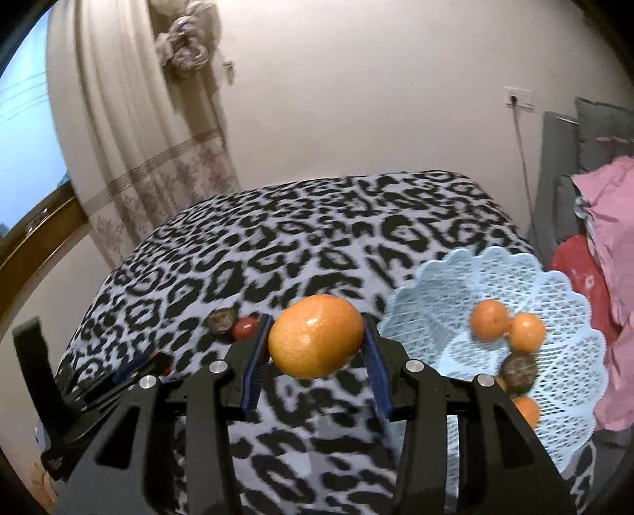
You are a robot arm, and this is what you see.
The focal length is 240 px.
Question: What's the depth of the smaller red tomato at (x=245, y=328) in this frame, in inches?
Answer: Depth: 9.2 in.

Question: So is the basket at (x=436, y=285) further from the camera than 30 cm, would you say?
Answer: No

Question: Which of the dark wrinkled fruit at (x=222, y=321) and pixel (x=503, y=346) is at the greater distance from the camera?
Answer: The more distant is the dark wrinkled fruit at (x=222, y=321).

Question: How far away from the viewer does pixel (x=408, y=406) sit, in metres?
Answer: I'd say 0.060 m.

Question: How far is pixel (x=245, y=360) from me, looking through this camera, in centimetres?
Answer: Around 8.3 cm.

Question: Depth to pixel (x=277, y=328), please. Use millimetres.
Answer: I'd estimate 102 mm.

